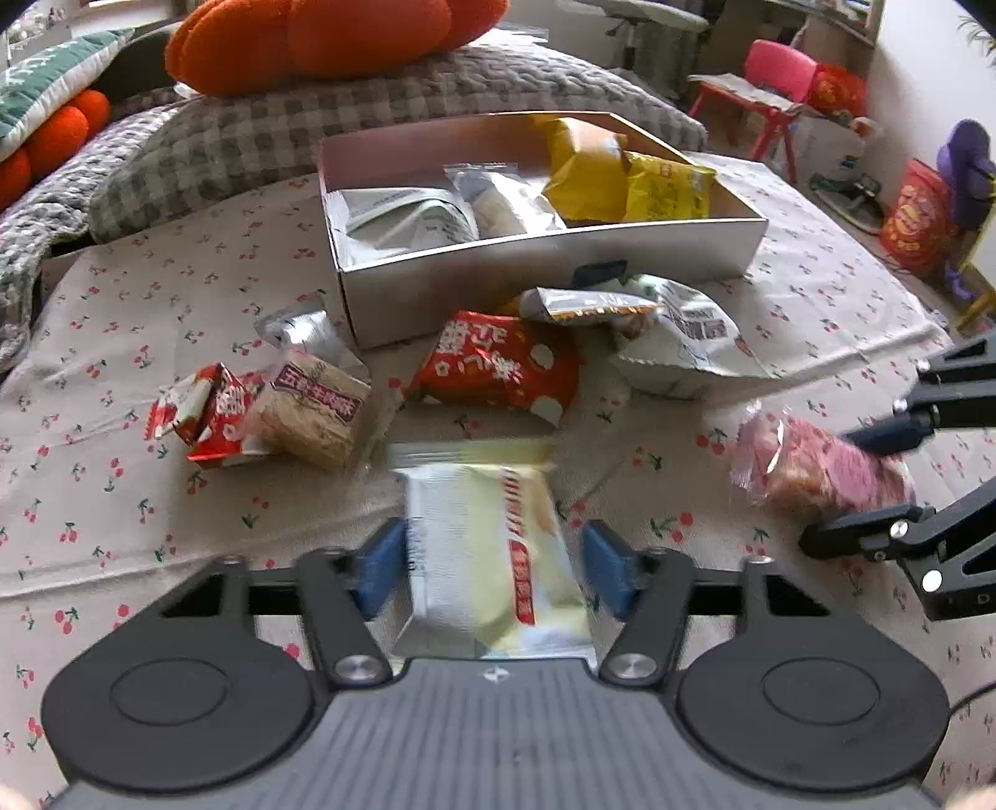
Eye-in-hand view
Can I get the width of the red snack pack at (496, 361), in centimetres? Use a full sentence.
To grasp the red snack pack at (496, 361), the gripper must open about 3.6cm.
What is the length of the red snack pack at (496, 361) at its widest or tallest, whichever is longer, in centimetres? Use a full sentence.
Measured along its longest side, the red snack pack at (496, 361) is about 6.1cm.
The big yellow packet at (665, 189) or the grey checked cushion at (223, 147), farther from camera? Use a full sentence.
In terms of distance to the camera, between the big yellow packet at (665, 189) and the grey checked cushion at (223, 147) the larger belongs to the grey checked cushion.
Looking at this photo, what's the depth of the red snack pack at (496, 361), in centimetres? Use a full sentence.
Looking through the camera, the red snack pack at (496, 361) is about 17.6cm away.
